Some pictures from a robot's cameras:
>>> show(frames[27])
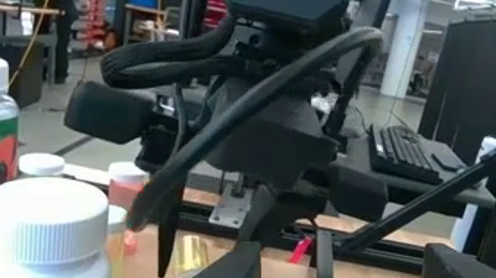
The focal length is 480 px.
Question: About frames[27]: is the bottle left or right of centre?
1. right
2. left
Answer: 2. left

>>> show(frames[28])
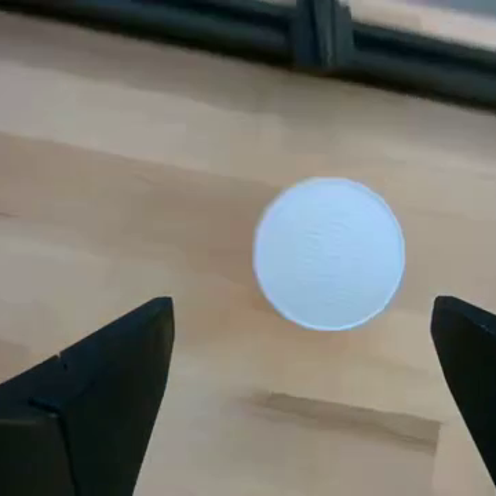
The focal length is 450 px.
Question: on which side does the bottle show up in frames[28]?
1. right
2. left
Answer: 1. right

